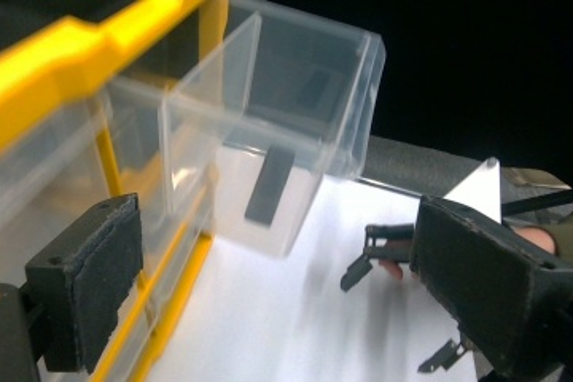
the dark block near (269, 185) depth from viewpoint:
6 inches.
